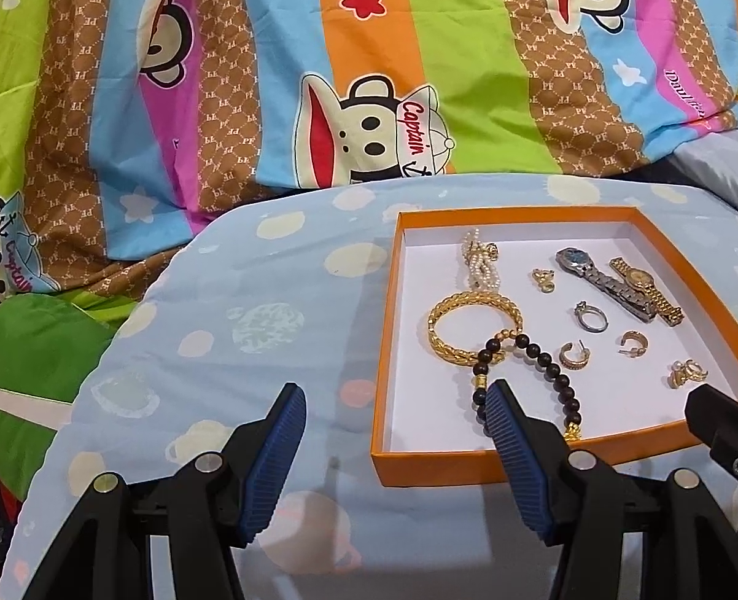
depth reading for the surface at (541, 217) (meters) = 0.281
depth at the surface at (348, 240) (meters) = 0.327
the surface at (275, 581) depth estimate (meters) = 0.123
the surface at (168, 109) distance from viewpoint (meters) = 0.497
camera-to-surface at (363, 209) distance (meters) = 0.370
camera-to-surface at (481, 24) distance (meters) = 0.429
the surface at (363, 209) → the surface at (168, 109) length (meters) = 0.411
